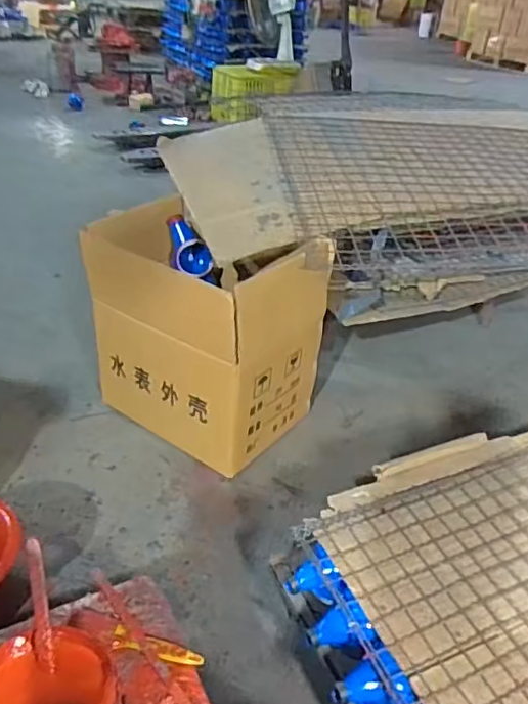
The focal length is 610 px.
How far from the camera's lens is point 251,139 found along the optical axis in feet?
5.86

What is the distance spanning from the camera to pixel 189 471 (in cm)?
139.9

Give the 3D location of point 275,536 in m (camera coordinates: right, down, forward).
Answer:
(0.024, 0.374, 1.226)

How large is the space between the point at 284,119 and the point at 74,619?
1.60 metres

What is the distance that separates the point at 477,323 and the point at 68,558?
4.974 ft

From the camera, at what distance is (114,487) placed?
1371 millimetres

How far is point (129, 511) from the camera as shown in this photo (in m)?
1.30

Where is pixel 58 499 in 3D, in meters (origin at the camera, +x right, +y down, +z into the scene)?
(-0.451, 0.325, 1.333)

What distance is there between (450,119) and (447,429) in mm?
1082

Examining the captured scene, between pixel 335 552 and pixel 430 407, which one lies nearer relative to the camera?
pixel 335 552

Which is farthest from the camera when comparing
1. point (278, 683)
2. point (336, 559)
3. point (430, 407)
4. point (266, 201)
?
point (430, 407)

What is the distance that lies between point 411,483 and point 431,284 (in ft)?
2.79

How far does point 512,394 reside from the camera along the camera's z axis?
1.72 m

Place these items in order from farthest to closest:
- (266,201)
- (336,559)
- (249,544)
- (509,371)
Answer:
(509,371) > (266,201) > (249,544) > (336,559)

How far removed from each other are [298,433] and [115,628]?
787 millimetres

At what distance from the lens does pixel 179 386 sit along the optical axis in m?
1.39

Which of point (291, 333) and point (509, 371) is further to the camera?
point (509, 371)

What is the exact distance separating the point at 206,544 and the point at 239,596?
152mm

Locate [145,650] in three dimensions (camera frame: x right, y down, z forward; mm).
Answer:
(-150, 379, 768)

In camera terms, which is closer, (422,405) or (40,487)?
(40,487)

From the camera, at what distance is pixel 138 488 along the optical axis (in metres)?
1.36

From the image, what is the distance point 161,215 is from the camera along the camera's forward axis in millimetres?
1604

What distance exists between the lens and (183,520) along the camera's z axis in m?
1.28
